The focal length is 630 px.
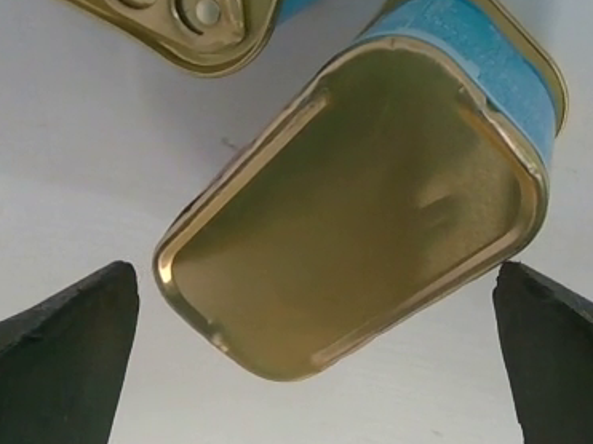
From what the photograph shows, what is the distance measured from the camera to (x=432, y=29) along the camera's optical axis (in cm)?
11.6

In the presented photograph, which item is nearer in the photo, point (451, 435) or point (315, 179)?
point (315, 179)

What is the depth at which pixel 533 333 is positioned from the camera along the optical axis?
0.402 feet

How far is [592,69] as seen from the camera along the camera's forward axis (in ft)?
0.474

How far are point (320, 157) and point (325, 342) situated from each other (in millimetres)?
48

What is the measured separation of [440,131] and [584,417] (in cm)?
5.4

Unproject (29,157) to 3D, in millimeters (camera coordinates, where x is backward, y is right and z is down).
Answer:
(-231, -97, -24)

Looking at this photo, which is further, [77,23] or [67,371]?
[77,23]

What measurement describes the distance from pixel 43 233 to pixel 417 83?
18.8cm

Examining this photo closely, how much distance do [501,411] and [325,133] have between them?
0.134 metres

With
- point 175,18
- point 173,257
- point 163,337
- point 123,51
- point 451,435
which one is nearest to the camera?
point 175,18

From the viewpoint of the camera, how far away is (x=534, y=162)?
109 millimetres

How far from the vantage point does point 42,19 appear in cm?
19.8

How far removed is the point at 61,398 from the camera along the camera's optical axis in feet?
0.349

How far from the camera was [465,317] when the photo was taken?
193mm

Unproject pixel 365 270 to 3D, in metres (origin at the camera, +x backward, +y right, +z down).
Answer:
(-0.134, 0.015, 0.010)

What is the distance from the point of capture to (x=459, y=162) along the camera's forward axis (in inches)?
4.47

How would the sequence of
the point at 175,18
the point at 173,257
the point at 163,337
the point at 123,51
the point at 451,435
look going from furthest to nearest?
the point at 163,337 > the point at 451,435 > the point at 123,51 > the point at 173,257 > the point at 175,18

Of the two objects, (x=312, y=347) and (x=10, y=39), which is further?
(x=10, y=39)

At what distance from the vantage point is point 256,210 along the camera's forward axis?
0.133m

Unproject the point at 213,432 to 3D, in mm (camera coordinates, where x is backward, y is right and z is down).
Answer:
(-273, -36, 91)

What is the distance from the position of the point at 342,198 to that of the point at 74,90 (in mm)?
123
